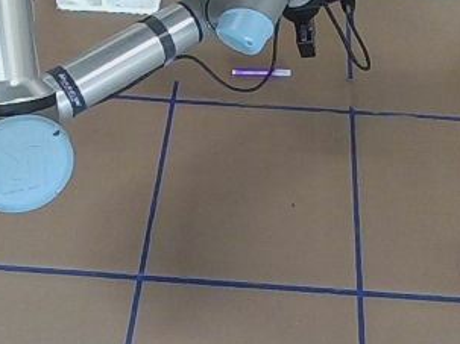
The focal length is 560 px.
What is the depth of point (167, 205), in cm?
110.7
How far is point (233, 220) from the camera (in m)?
1.088
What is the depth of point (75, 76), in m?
0.800
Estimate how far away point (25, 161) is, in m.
0.617
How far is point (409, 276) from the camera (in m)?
1.027
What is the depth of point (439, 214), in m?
1.095
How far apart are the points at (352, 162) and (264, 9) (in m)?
0.478
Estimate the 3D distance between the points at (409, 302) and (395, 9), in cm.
74.6
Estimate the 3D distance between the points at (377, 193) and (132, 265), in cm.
49.5
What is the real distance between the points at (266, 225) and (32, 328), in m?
0.453
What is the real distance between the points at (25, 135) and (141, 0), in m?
0.867
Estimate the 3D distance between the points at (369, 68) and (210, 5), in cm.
55.8
